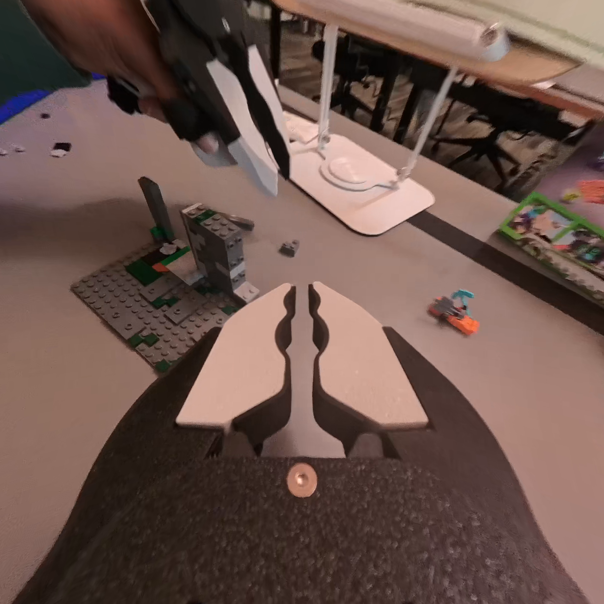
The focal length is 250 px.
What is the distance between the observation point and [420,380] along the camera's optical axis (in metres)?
0.075

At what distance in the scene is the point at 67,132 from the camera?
0.351 metres

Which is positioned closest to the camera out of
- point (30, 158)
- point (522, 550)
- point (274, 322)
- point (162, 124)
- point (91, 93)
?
point (522, 550)

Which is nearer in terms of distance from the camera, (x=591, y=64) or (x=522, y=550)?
(x=522, y=550)

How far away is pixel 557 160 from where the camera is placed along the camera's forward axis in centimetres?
208.8

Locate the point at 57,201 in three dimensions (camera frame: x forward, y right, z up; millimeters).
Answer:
(274, -264, 108)

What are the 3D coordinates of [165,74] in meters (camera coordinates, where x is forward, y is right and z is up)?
(0.164, -0.088, 0.147)

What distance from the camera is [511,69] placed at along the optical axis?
0.691 ft

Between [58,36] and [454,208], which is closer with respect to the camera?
[58,36]

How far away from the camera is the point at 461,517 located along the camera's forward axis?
45 mm

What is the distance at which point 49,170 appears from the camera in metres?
0.301

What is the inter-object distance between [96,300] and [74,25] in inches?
7.00

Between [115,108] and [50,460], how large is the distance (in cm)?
50.0

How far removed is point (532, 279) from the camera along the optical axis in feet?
0.994

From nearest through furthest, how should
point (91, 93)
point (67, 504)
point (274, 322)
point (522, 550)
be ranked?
point (522, 550) → point (274, 322) → point (67, 504) → point (91, 93)

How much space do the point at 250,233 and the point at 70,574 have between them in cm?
27.4

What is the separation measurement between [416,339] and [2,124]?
23.12 inches

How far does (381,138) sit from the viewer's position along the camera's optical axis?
472mm

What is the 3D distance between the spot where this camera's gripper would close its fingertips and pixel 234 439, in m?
0.095

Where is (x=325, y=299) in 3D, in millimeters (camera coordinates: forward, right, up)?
(112, 10, 1)

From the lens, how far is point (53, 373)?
18.0cm

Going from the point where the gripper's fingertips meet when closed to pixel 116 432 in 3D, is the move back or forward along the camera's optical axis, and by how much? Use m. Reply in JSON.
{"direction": "back", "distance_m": 0.083}

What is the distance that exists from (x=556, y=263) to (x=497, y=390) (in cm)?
21.1

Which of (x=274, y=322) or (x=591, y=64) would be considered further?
(x=591, y=64)

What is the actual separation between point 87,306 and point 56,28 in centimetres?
18.2

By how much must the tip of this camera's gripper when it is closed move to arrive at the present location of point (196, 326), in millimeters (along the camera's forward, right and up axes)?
(64, -87, -29)

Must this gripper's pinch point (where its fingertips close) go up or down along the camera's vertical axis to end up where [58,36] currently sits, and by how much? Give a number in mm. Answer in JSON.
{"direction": "up", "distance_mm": 157}
